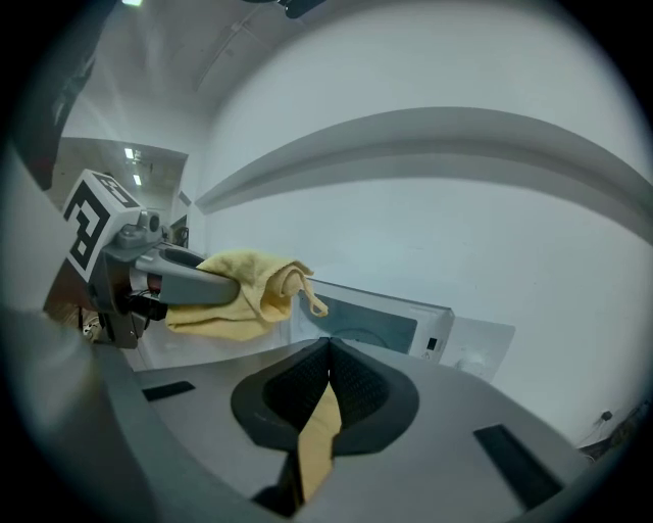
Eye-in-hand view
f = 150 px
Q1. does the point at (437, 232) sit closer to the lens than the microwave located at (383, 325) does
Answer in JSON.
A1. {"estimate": true}

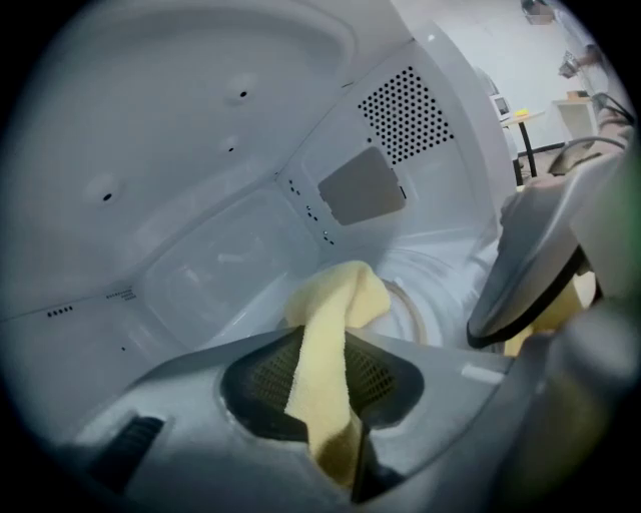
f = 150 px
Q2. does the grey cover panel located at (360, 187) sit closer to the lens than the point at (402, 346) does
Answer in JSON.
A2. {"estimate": false}

